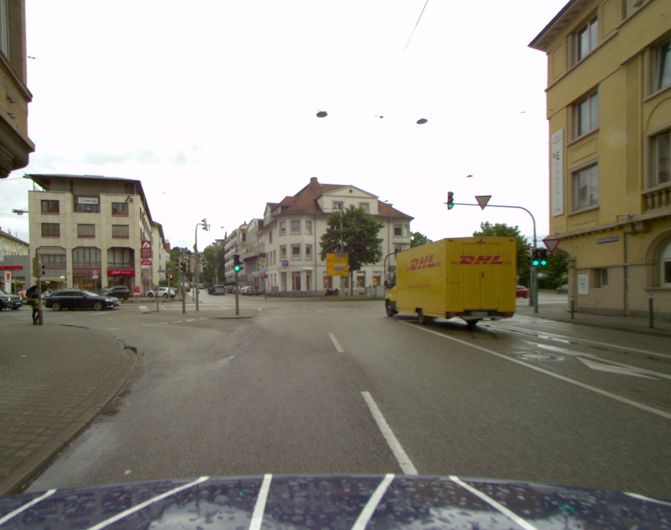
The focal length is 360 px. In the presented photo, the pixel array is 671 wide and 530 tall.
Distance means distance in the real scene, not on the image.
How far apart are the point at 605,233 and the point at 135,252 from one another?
167 ft

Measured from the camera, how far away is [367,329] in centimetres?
1252

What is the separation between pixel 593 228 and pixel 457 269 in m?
9.93

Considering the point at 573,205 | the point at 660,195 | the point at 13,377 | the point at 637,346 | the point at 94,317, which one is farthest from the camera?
the point at 573,205

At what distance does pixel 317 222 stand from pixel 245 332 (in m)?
38.7

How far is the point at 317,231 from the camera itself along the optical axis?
49870mm

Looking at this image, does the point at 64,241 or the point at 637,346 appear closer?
the point at 637,346

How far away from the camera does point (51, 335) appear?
1082 cm

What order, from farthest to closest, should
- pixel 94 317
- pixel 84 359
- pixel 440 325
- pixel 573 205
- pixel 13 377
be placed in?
pixel 573 205
pixel 94 317
pixel 440 325
pixel 84 359
pixel 13 377

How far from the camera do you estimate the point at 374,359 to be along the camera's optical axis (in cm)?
762

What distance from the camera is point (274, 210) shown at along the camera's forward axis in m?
54.3

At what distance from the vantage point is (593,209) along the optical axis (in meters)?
18.2

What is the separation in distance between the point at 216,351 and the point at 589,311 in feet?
55.8

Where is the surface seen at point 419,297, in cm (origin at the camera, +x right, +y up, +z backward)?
(285, -121, -1374)

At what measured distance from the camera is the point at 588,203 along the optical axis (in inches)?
760

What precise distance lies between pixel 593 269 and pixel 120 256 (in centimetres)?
4956

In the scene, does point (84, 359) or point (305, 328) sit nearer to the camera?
point (84, 359)

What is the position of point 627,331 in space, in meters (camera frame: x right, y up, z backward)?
(8.86, -2.16, -13.05)

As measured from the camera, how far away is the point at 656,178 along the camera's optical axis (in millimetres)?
15438

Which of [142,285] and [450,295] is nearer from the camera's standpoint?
[450,295]

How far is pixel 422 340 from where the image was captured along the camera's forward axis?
33.2 feet

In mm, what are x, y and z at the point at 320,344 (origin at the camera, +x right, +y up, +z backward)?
(-477, -2102, -9445)

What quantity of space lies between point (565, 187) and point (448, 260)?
11525 millimetres
